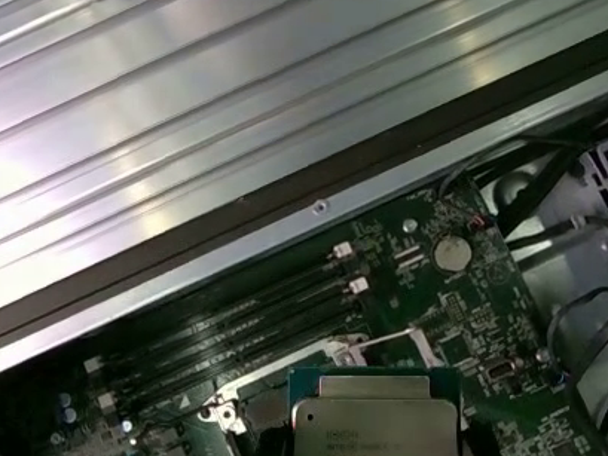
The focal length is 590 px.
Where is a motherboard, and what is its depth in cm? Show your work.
Location: (161, 400)
Endpoints: (64, 354), (543, 348)
Apparent span = √((543 − 64)² + (354 − 348)²) = 479 px
True span ≈ 26.6 cm
Distance from the camera = focal length × true span ÷ apparent span = 590 × 26.6 ÷ 479 = 32.8 cm
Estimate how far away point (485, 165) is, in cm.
34.9
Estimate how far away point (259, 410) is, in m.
0.32
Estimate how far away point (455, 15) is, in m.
0.38
